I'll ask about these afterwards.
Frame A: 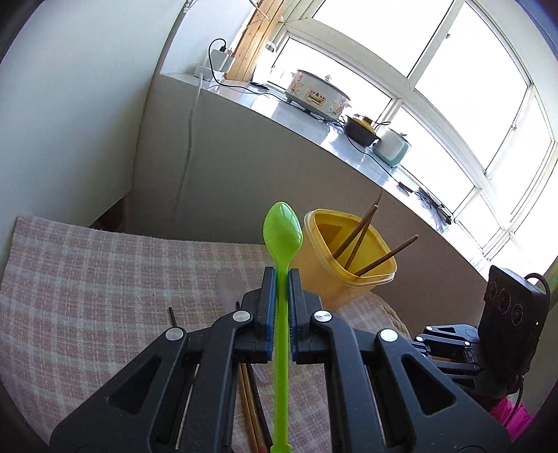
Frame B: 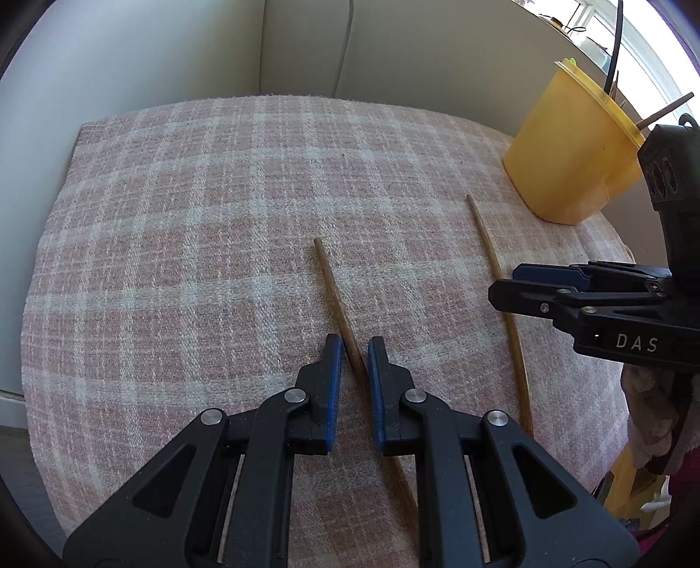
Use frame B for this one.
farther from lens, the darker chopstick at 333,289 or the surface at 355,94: the surface at 355,94
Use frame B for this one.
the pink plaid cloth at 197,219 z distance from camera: 13.0 cm
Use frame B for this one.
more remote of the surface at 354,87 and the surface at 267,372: the surface at 354,87
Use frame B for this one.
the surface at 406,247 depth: 15.5 cm
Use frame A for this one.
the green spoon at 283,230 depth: 12.9 cm
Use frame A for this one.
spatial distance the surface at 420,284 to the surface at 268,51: 111.4 cm
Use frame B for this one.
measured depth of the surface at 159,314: 10.7 cm
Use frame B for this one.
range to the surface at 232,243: 13.1 cm
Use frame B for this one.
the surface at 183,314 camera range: 11.1 cm
